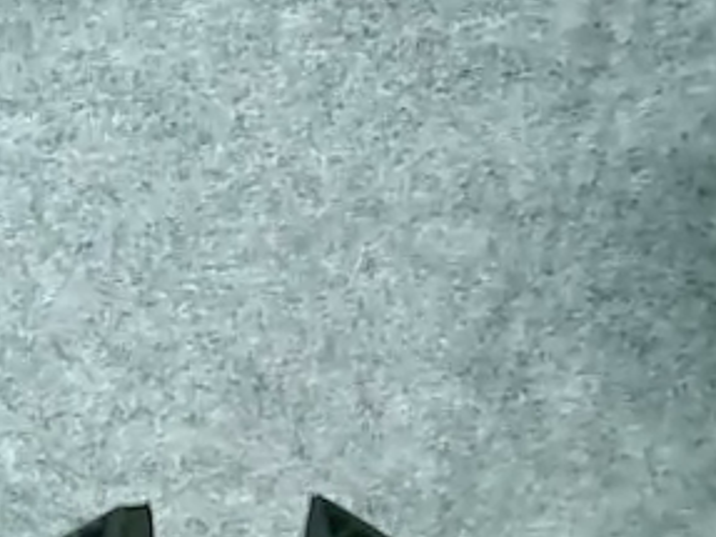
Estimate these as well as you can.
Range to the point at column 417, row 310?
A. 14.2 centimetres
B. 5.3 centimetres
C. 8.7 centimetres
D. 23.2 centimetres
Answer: D. 23.2 centimetres
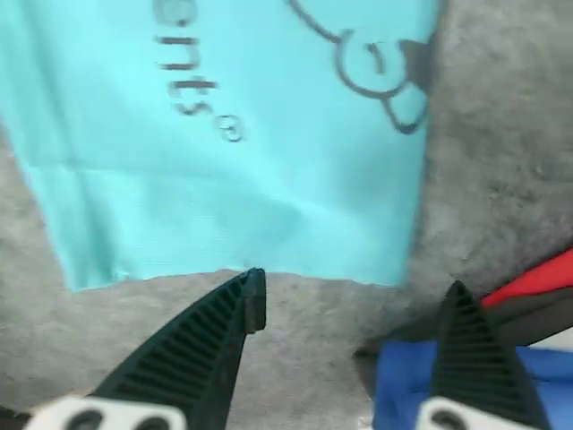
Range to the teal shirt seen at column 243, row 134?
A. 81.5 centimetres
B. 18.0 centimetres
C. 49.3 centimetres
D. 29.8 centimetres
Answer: B. 18.0 centimetres
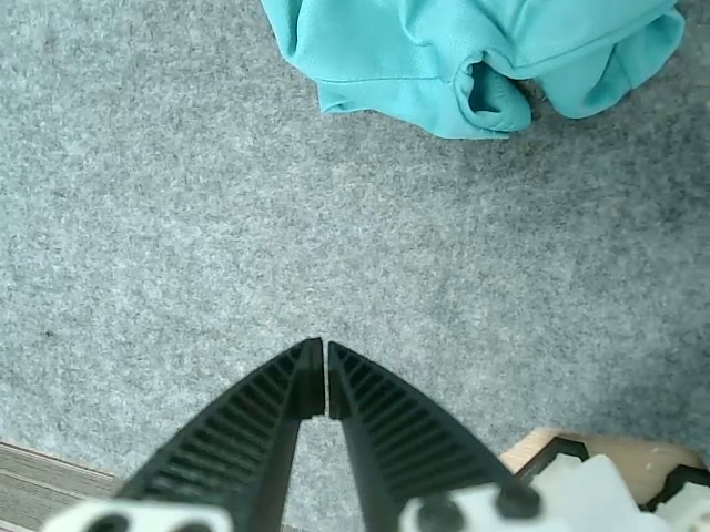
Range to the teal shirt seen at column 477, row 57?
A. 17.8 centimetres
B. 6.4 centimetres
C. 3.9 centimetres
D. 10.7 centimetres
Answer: A. 17.8 centimetres
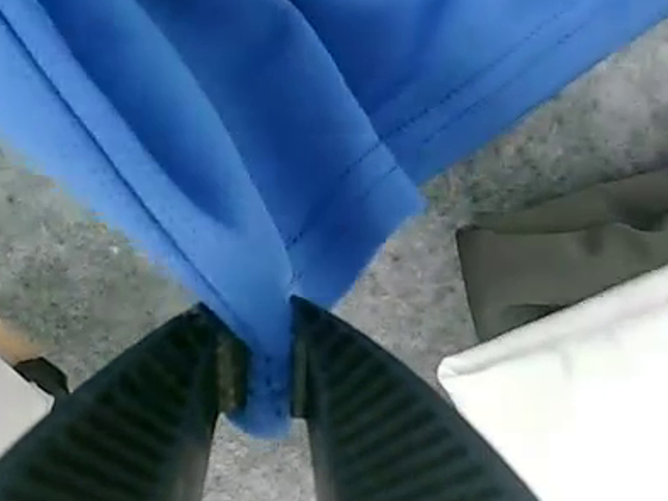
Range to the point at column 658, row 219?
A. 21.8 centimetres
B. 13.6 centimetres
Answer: A. 21.8 centimetres
